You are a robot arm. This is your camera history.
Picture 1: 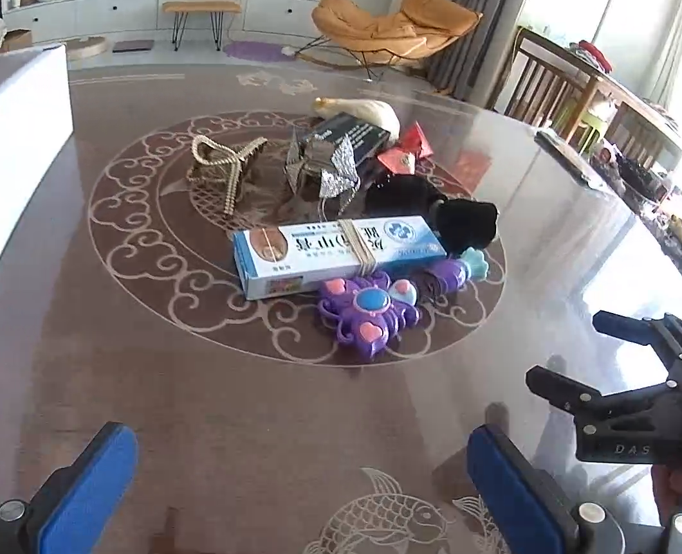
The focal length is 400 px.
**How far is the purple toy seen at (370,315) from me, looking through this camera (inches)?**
9.0 in

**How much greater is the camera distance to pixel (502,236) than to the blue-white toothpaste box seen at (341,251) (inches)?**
4.9 in

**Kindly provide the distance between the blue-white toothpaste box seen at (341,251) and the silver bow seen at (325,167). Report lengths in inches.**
2.2 in

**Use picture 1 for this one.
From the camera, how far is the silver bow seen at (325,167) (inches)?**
10.0 in

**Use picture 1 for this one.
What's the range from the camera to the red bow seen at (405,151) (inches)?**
15.6 in

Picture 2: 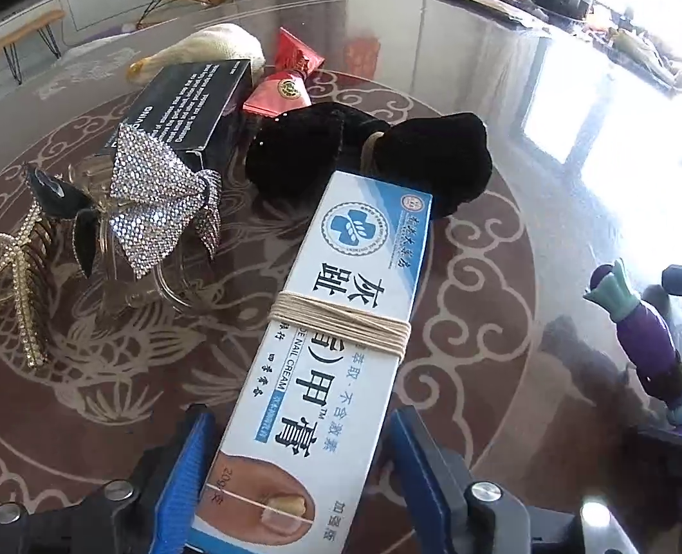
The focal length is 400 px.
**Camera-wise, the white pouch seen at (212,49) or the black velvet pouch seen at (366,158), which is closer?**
The black velvet pouch

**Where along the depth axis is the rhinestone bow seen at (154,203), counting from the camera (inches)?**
4.1 in

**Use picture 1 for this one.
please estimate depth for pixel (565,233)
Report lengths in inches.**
17.2 in

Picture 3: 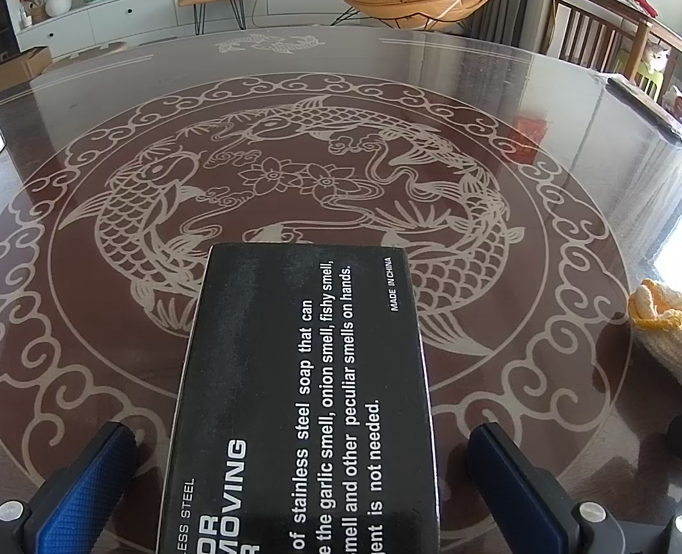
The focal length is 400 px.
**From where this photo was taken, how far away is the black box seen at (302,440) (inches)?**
3.1 in

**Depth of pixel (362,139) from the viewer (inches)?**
9.1 in

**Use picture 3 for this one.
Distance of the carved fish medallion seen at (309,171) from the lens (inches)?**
8.0 in

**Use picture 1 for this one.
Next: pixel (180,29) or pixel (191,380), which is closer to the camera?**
Pixel (191,380)

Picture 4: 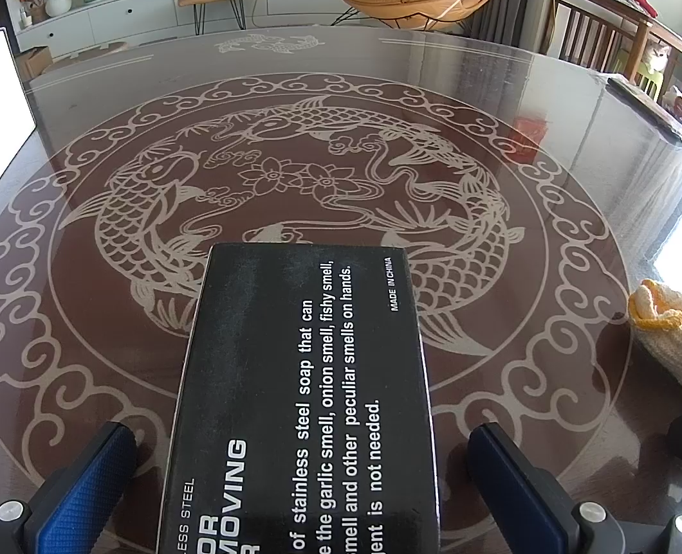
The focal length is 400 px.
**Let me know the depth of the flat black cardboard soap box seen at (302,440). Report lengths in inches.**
3.1 in

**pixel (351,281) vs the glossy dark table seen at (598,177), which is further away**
The glossy dark table seen at (598,177)

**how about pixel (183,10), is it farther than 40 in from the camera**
Yes

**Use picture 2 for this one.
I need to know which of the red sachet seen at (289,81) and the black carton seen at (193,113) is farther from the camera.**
The red sachet

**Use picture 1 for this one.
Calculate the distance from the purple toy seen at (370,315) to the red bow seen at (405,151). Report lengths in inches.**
9.1 in

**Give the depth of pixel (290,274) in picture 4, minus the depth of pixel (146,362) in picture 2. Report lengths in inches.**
-1.0 in

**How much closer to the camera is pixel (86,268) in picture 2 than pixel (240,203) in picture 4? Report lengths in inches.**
3.2 in

